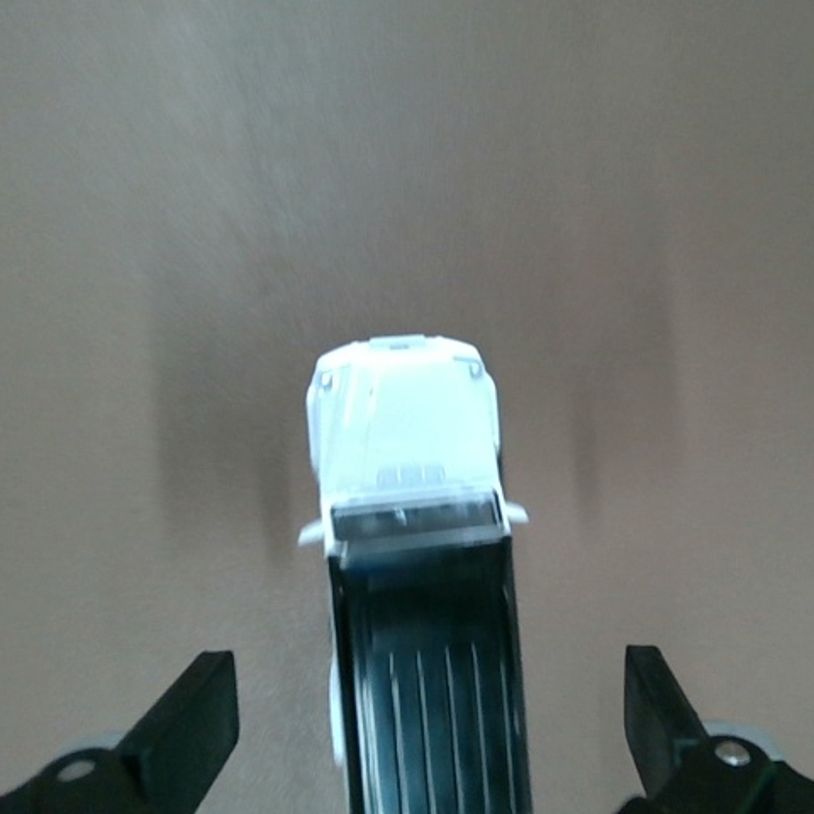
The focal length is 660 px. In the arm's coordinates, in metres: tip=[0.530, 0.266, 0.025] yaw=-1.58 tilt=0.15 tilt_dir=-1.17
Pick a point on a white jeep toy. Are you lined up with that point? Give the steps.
White jeep toy: pixel (414, 511)
Spot straight below the gripper: (435, 662)
Error right in the image ≈ -0.005 m
Error up in the image ≈ 0.042 m
Image right, in the arm's axes = (cos(yaw), sin(yaw)) = (cos(-1.58), sin(-1.58)) = (-0.009, -1.000)
Image up, in the arm's axes = (-sin(yaw), cos(yaw)) = (1.000, -0.009)
Move = error right × image right + error up × image up = -0.005 × (-0.009, -1.000) + 0.042 × (1.000, -0.009) = (0.042, 0.005) m
New position = tip + move = (0.530, 0.266) + (0.042, 0.005) = (0.572, 0.271) m
Length of the move = √(0.042² + 0.005²) = 0.042 m
Lined up (within 0.02 m)? 0.042 ≥ 0.02, so no
